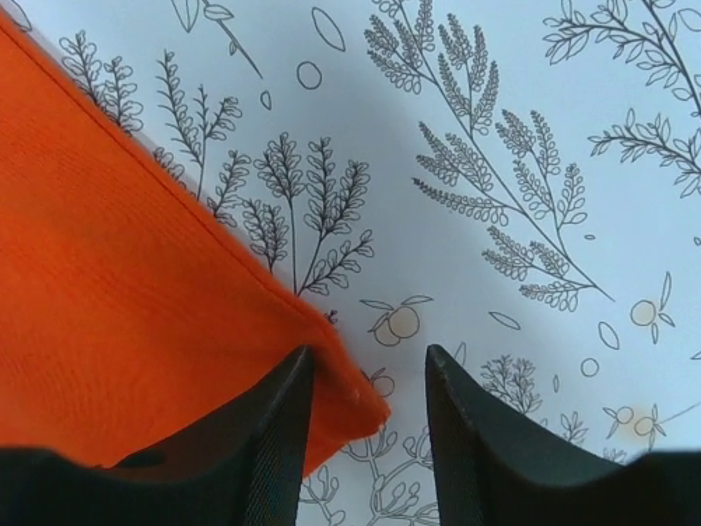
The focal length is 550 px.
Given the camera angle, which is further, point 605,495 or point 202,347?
point 202,347

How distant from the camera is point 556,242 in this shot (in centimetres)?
15.2

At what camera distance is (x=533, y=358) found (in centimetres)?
16.1

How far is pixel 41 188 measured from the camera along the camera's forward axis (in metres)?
0.134

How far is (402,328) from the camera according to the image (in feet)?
0.506

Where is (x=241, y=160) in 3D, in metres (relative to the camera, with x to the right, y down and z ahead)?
(-0.027, -0.025, 0.138)

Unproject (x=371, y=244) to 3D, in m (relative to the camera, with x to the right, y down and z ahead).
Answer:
(0.006, -0.005, 0.147)

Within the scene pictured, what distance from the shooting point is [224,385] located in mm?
153

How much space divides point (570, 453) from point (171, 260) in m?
0.106

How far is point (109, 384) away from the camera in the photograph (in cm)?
15.0

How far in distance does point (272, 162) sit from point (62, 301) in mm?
64

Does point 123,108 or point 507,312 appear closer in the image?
point 123,108

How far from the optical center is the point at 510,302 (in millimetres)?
155

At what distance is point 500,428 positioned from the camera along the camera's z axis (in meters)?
0.086

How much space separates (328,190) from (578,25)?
0.075 m

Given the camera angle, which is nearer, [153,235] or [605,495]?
[605,495]

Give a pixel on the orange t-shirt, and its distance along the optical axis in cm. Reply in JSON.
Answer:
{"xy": [77, 308], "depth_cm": 14.3}

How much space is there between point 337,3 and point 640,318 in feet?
0.402
